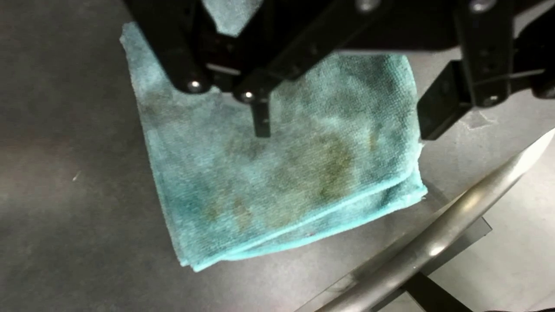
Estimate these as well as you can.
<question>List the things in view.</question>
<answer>Teal cloth, black gripper, shiny metal bar, grey surface</answer>
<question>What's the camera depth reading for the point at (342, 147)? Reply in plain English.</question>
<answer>The depth is 16.1 cm.</answer>
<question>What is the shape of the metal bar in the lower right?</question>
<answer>It is long and gently curved.</answer>
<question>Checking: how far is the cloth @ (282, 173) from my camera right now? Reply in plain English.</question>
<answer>The depth is 16.2 cm.</answer>
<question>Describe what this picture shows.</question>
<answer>Black gripper parts hang over a folded, stained teal cloth on a grey surface, with a shiny metal bar at the lower right.</answer>
